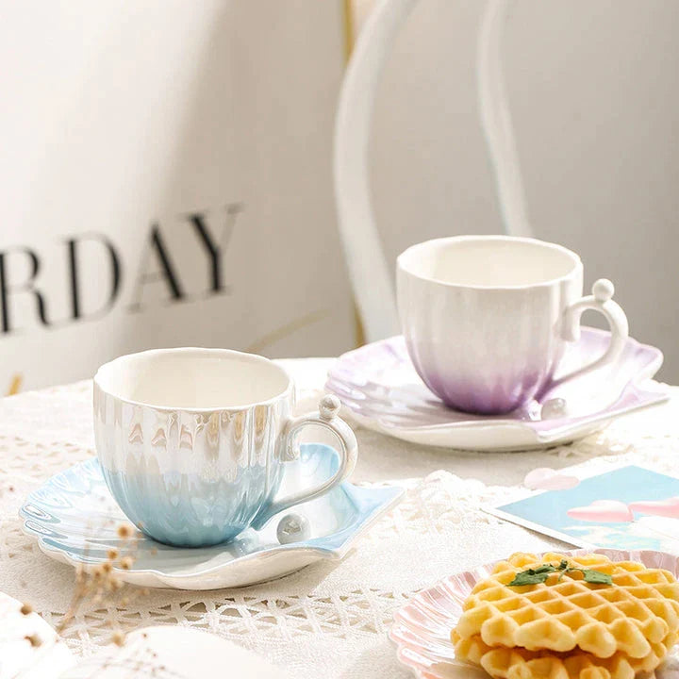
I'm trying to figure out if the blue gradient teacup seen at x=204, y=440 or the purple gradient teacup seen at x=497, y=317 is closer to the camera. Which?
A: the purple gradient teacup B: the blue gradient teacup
B
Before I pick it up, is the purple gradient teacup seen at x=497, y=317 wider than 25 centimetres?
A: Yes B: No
B
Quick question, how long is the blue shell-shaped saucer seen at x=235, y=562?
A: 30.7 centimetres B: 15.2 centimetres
B
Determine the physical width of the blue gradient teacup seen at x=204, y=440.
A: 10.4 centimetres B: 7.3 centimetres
A
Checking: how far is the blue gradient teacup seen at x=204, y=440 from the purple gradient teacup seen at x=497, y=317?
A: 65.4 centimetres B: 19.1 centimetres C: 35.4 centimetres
B
